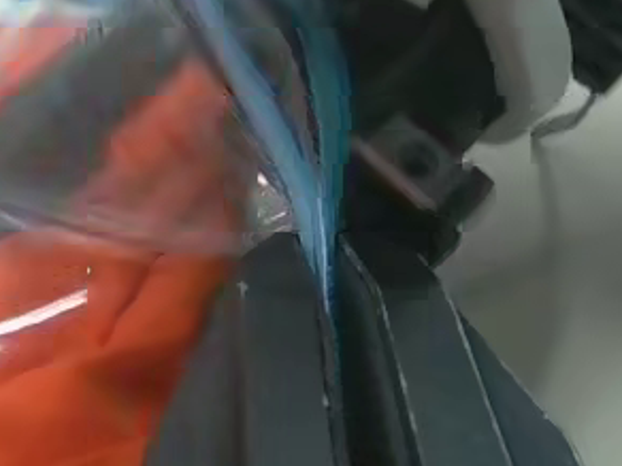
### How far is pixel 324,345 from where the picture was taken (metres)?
0.071 metres

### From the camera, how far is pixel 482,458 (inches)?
2.5 inches

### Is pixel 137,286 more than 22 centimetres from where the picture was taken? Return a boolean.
False

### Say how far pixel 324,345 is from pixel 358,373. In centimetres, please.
0.4 centimetres

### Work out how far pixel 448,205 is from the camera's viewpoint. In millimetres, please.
137 millimetres

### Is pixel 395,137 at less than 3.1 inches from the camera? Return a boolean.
False

